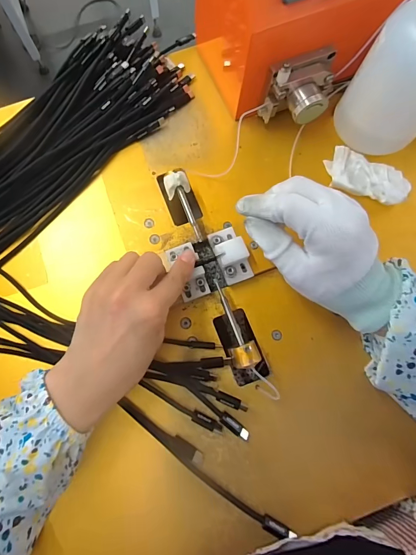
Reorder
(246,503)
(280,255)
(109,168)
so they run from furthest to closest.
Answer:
1. (109,168)
2. (246,503)
3. (280,255)

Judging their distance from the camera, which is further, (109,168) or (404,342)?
(109,168)

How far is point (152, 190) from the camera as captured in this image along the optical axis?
1.110 ft

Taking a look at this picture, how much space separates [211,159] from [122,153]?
3.78 inches

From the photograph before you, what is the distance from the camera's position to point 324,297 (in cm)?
25.8

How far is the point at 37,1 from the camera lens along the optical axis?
1195 millimetres

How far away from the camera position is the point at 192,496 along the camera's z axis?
0.33m

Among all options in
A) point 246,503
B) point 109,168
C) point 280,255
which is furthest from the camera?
point 109,168

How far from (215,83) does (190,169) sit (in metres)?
0.12

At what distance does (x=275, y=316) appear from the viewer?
1.053 ft

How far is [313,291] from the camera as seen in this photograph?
10.17 inches

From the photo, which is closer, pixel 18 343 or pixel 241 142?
pixel 18 343

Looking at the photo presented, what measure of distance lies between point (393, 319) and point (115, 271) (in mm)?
202

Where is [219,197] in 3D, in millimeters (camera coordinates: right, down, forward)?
(10, -84, 342)

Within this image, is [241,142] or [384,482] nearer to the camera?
[384,482]

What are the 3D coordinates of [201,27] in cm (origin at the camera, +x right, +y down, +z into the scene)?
(-0.7, -29.1, 35.9)

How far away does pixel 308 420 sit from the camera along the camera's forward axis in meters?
0.31

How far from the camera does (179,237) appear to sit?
13.00 inches

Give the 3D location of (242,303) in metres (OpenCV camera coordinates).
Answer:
(0.029, 0.021, 0.323)

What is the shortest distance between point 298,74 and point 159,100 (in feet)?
0.47

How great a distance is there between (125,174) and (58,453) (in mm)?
248

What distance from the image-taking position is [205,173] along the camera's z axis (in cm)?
34.6

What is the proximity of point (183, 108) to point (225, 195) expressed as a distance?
11.6 cm
